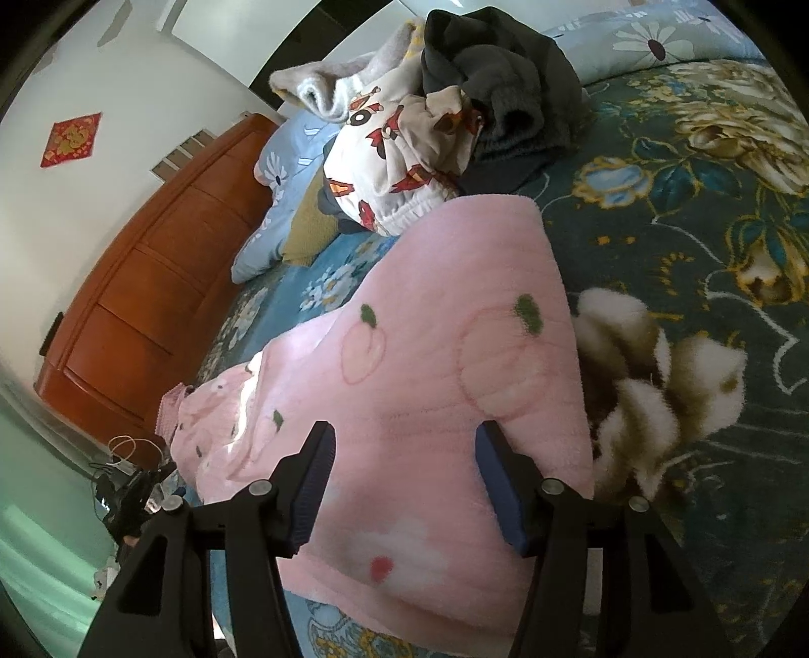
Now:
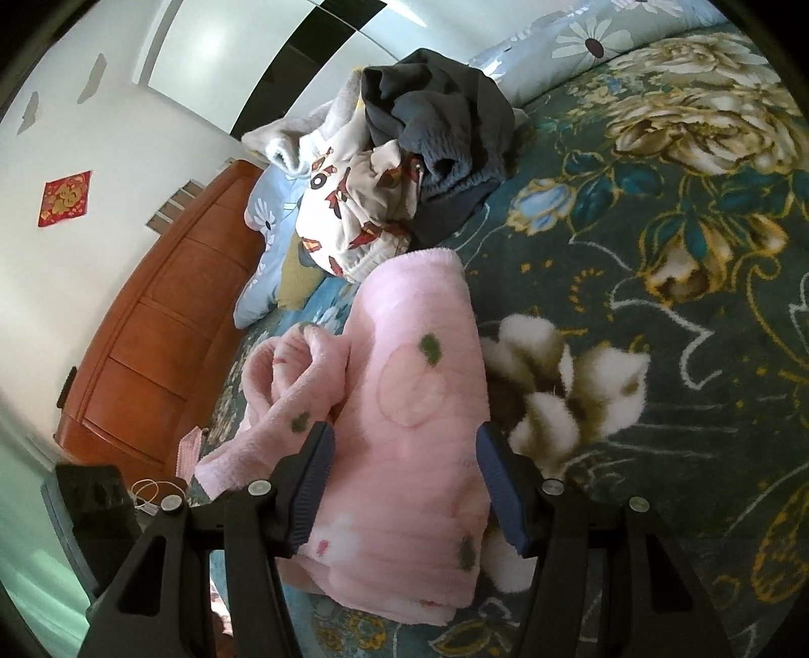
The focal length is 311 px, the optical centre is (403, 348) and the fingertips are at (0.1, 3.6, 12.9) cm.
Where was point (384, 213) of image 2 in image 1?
[434, 160]
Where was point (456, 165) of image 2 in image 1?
[525, 122]
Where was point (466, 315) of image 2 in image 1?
[555, 278]
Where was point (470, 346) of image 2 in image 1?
[563, 316]
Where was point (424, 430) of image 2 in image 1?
[521, 421]
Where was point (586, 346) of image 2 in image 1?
[682, 334]
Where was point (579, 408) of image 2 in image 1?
[678, 401]
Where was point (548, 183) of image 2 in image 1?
[617, 162]
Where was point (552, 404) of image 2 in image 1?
[648, 394]
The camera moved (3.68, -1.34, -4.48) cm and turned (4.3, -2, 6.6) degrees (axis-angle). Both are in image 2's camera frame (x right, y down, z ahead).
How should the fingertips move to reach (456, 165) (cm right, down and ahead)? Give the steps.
In image 1: (525, 122)
Lens distortion: too large to triangulate
Depth by eye ≈ 24.0 cm
Right of the camera ≈ 4.8 cm
Down from the camera ≈ -16.3 cm
Offset = (right, down, depth) − fingertips = (4.8, -16.3, 24.0) − (0.1, 3.6, 12.9) = (4.7, -19.9, 11.1) cm
Between the fingers? no
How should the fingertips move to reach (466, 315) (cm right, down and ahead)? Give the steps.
In image 1: (555, 278)
Lens distortion: too large to triangulate
Depth by eye ≈ 17.5 cm
Right of the camera = (x − centre x) × depth ÷ focal length = (466 − 403) × 17.5 ÷ 311 = 3.5 cm
Down from the camera = (y − centre y) × depth ÷ focal length = (315 − 348) × 17.5 ÷ 311 = -1.9 cm
Offset = (right, down, depth) − fingertips = (3.5, -1.9, 17.5) − (0.1, 3.6, 12.9) = (3.4, -5.5, 4.6) cm
Between the fingers? no
